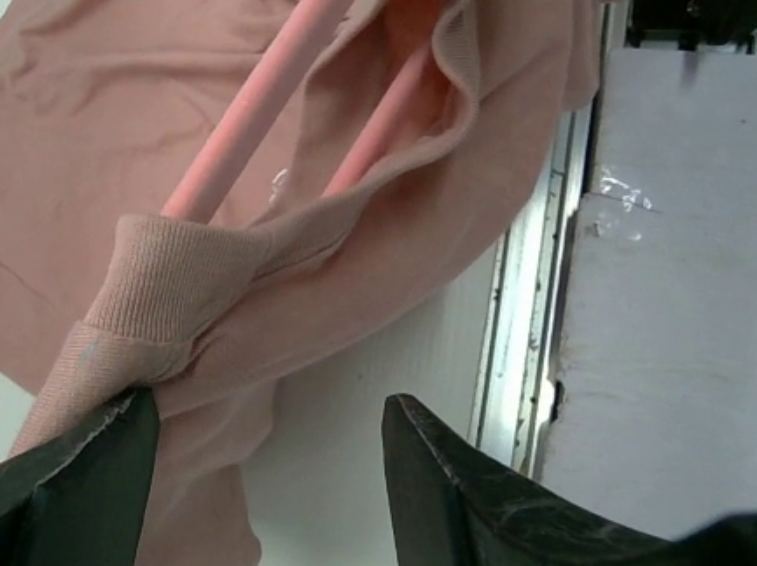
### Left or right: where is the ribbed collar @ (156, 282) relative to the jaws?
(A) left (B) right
A

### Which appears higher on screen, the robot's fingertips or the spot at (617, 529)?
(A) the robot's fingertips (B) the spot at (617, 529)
A

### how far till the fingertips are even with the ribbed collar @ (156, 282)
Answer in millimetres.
12 mm

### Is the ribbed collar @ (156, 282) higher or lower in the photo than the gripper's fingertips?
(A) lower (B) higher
B

